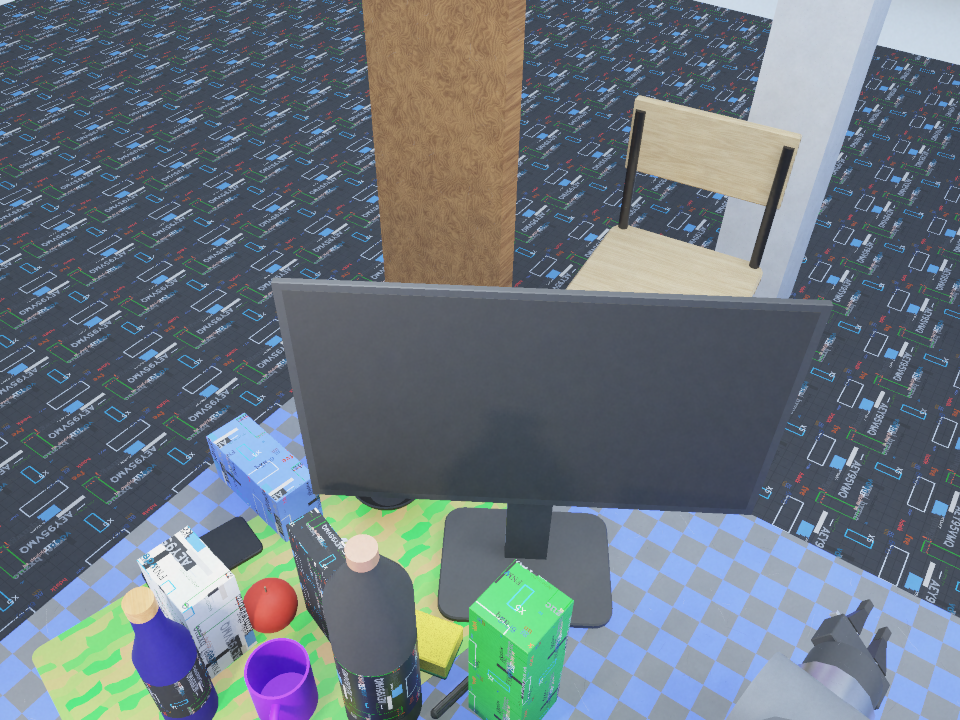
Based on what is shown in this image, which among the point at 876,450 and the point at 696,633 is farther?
the point at 876,450

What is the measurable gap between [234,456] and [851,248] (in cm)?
270.0

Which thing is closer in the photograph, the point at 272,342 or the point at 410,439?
the point at 410,439

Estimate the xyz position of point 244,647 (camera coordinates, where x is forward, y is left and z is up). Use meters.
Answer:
(1.002, 0.281, -0.343)

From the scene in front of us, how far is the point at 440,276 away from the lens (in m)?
2.356

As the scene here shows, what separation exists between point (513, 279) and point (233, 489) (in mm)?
1908

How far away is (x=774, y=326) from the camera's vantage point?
2.604ft

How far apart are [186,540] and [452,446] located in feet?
1.047

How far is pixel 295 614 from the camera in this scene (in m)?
1.023

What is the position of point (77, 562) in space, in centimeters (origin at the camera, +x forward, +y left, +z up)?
(211.2, 101.2, -50.9)

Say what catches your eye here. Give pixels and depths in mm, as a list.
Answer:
- bottle (168,660): 843 mm

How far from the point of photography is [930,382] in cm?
262.0

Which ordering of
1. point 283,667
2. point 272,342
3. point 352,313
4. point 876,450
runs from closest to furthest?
point 352,313 < point 283,667 < point 876,450 < point 272,342

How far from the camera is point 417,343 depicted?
831mm

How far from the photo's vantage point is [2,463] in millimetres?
2339

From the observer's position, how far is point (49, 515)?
2.214 metres

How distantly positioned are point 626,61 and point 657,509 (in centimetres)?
374.6

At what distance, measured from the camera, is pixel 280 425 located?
1.277 metres
